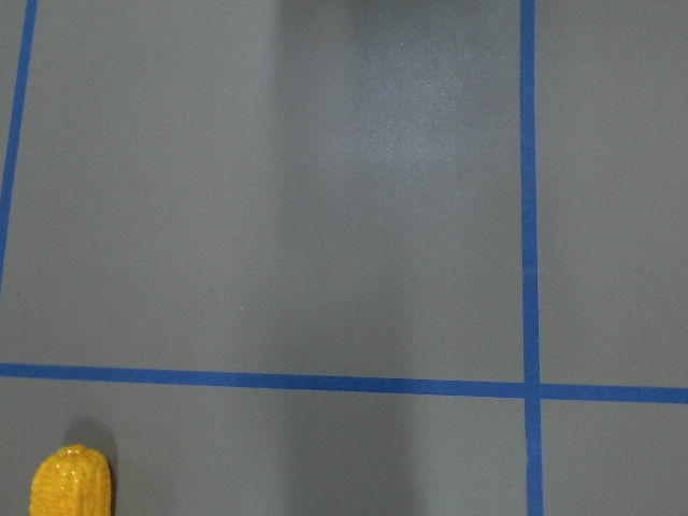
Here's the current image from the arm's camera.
### If I'm looking through this camera, how far away is the surface at (133, 446)?
Its depth is about 35.7cm.

### Check whether the distance from the camera to the surface at (289, 99) is below 90cm. Return a boolean.
true

### i need the depth for the surface at (600, 205)
It's roughly 33.5cm from the lens.

